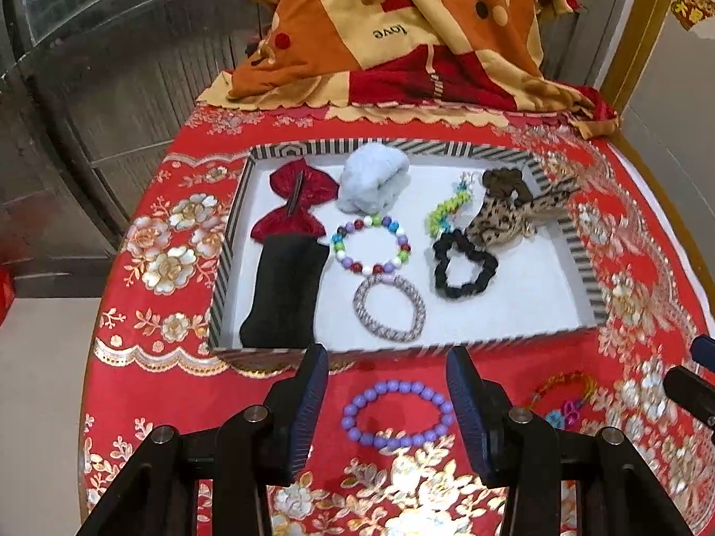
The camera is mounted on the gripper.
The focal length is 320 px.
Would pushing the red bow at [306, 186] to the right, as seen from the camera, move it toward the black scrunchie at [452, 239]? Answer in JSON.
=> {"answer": "yes"}
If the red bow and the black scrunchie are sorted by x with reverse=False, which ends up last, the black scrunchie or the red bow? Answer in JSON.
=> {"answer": "the black scrunchie"}
